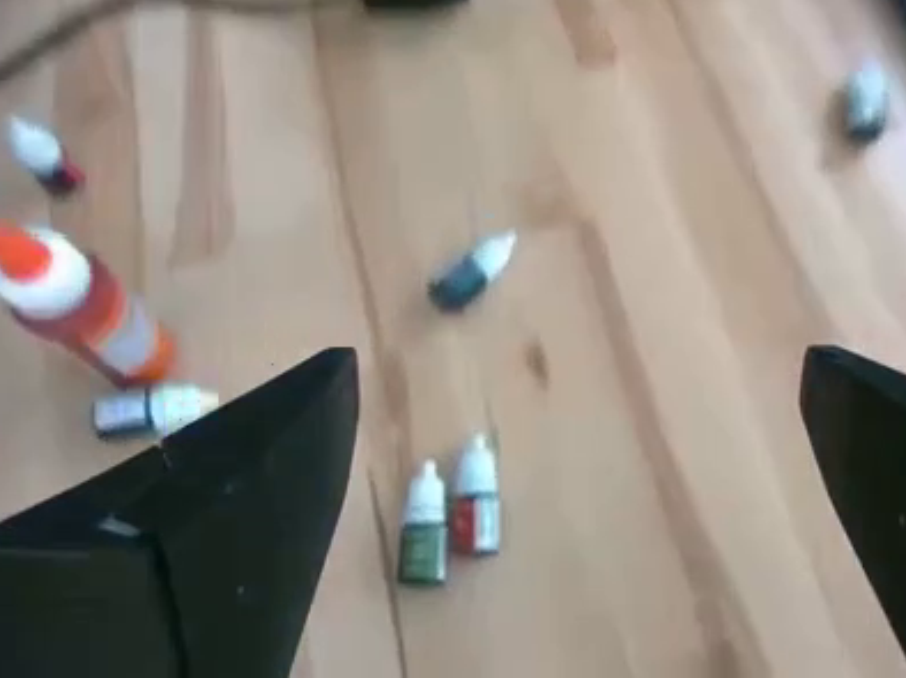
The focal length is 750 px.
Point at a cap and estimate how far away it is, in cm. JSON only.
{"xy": [17, 251], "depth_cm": 24.1}
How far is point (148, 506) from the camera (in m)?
0.062
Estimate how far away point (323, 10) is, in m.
0.434
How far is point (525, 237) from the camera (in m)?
0.379
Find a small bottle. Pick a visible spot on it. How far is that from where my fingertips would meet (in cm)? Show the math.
Where the fingertips would meet: pixel (599, 389), depth ≈ 10.9 cm
Small bottle: pixel (421, 532), depth ≈ 30.3 cm
Ahead = object depth - fingertip depth = 30.3 - 10.9 = 19.4 cm
Right of the fingertips ≈ -5.3 cm
Down from the fingertips ≈ 9.1 cm
Straight-line distance = √(ahead² + right² + down²) = √(19.4² + (-5.3)² + 9.1²) = 22.1 cm
